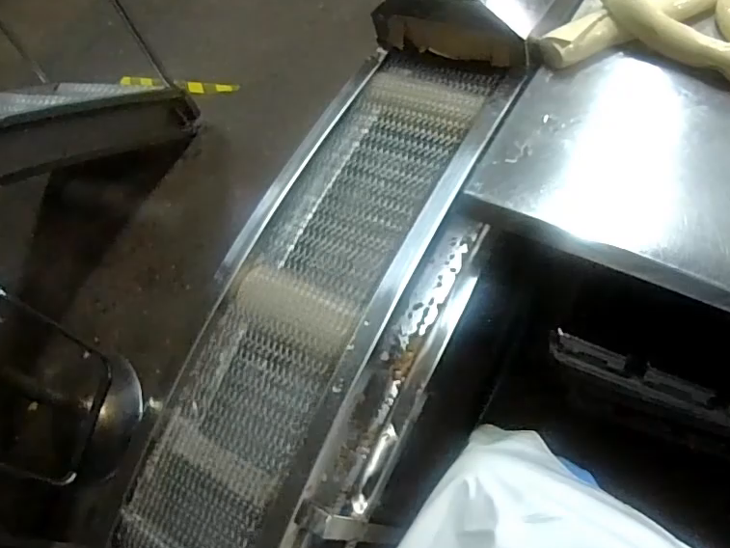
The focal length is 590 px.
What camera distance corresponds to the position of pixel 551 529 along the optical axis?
0.50 m

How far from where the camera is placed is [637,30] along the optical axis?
58.1 centimetres

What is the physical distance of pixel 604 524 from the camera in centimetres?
48.3

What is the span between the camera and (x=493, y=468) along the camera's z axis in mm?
592

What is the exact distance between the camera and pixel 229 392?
583mm

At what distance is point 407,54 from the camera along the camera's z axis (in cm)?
71.2

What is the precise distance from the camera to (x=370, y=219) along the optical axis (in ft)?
2.05

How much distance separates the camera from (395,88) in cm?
70.2

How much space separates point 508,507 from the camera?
54.3 centimetres
